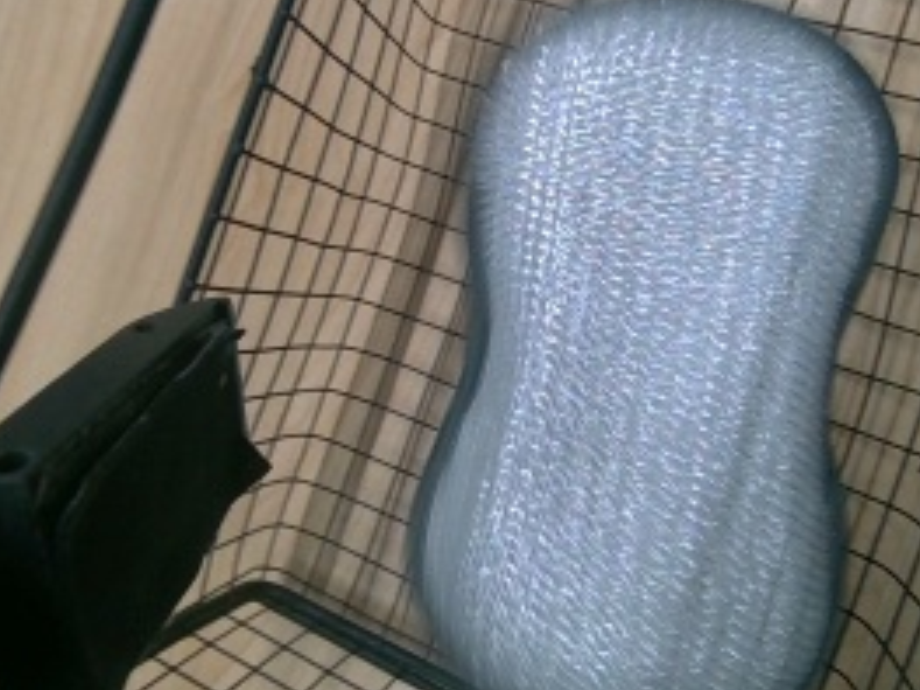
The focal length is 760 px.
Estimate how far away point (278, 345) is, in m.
0.224
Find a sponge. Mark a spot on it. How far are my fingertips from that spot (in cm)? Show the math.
Where the fingertips would meet: pixel (568, 334), depth ≈ 11.4 cm
Sponge: pixel (662, 373), depth ≈ 17.0 cm
Forward = object depth − fingertip depth = 17.0 − 11.4 = 5.6 cm
Right of the fingertips ≈ 2.6 cm
Down from the fingertips ≈ 1.2 cm
Straight-line distance = √(forward² + right² + down²) = √(5.6² + 2.6² + 1.2²) = 6.3 cm
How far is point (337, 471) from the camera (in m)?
0.218
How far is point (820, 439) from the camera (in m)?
0.165
